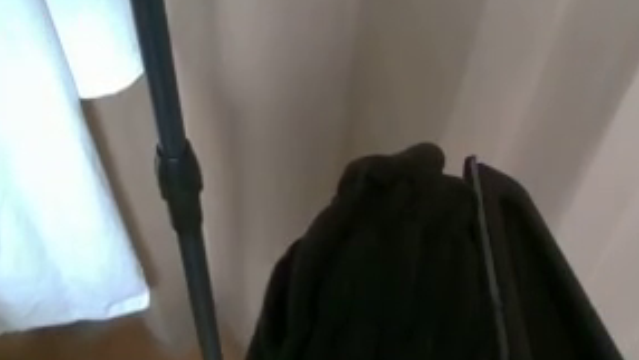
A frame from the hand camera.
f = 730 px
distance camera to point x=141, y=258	106.4 centimetres.
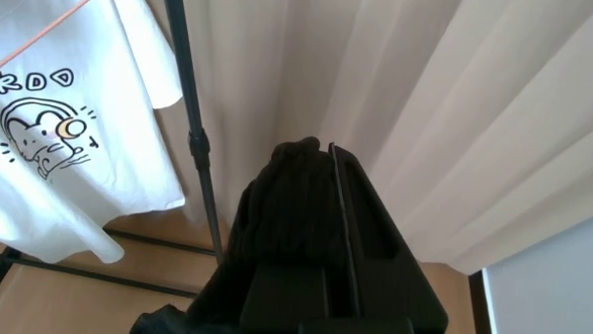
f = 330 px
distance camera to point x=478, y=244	116.4 centimetres.
